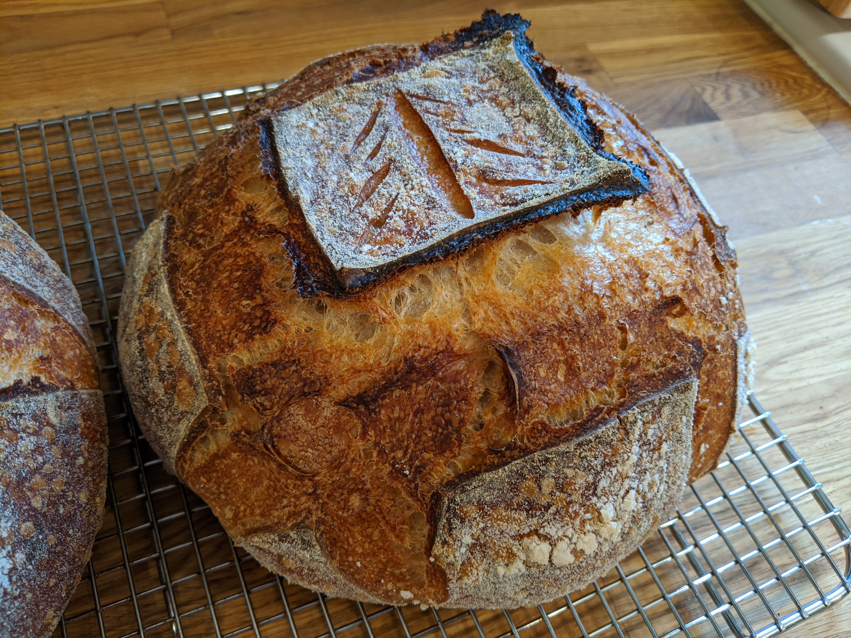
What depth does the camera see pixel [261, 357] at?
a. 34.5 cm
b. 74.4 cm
a
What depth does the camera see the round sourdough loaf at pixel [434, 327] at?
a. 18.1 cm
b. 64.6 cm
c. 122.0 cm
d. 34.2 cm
d
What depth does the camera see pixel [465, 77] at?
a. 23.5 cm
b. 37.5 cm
b
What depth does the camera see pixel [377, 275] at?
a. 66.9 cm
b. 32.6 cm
b
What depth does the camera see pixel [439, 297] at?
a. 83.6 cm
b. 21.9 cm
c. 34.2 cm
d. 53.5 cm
c
